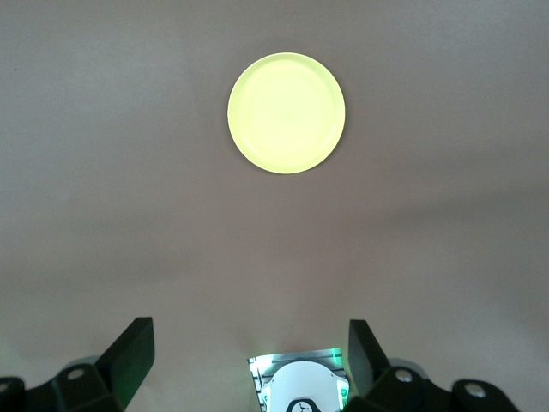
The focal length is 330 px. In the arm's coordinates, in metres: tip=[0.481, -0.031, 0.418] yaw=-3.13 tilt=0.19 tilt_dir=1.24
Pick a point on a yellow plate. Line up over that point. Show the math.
Yellow plate: at (286, 105)
Where the gripper would land: (283, 171)
Error right in the image: about 0.006 m
Error up in the image: about 0.107 m
Image right, in the arm's axes = (cos(yaw), sin(yaw)) = (cos(-3.13), sin(-3.13)) = (-1.000, -0.012)
Image up, in the arm's axes = (-sin(yaw), cos(yaw)) = (0.012, -1.000)
Move = error right * image right + error up * image up = 0.006 * (-1.000, -0.012) + 0.107 * (0.012, -1.000) = (-0.005, -0.107) m
New position = tip + move = (0.481, -0.031) + (-0.005, -0.107) = (0.476, -0.138) m
Length of the move = sqrt((-0.005)^2 + (-0.107)^2) = 0.107 m
Already lined up (within 0.02 m)? 0.107 >= 0.02, so no
